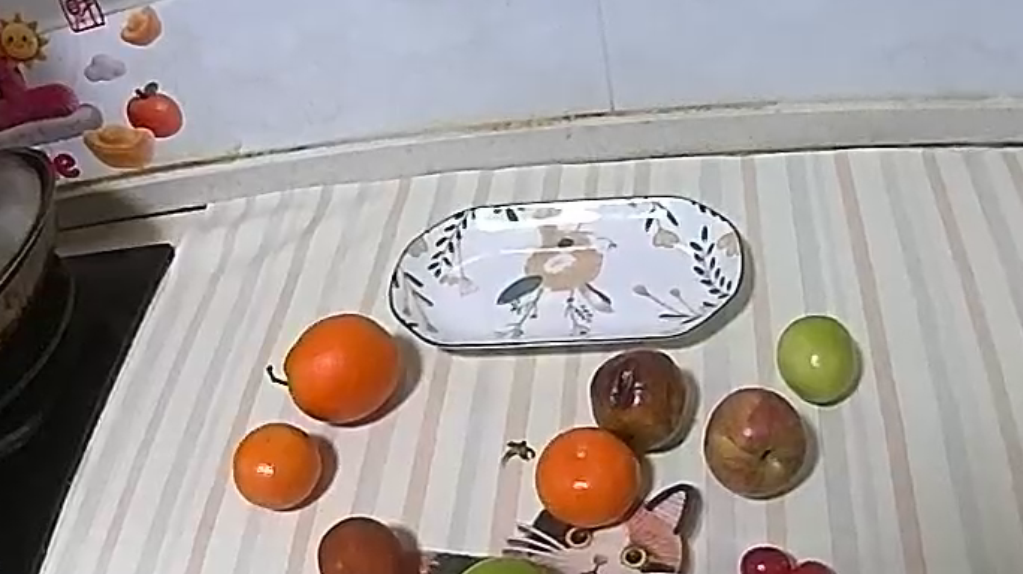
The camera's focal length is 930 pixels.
If this photo were flipped left-to-right, would the smaller orange at (281, 467) be to the left or right of the green fruit at (820, 360)? right
Viewing this image upside down (turned, not mirrored), which side of the dark red fruit at (637, 398) is the smaller orange at (281, 467) on, left or right? right
Does moving the brownish-red fruit at (367, 559) rightward, as the camera sees it, eat into the gap between it and the green fruit at (820, 360)? yes
Would the centre of the photo get closer to the reddish apple if the reddish apple were nudged slightly leftward? yes
